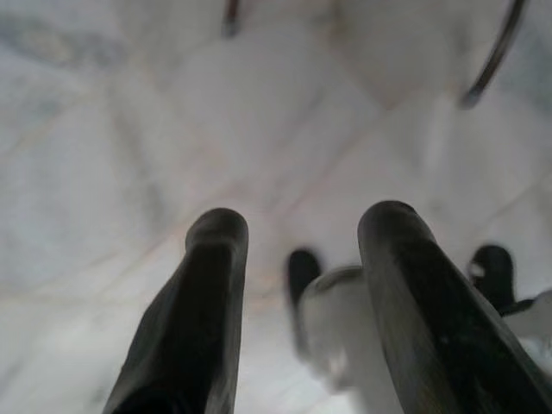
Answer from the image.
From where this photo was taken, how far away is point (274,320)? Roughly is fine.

586 mm

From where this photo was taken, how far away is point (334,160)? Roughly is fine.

609 mm

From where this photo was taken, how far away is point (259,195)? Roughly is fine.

603 mm

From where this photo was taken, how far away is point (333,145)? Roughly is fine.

612 mm

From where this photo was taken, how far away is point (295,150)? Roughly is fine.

610 mm

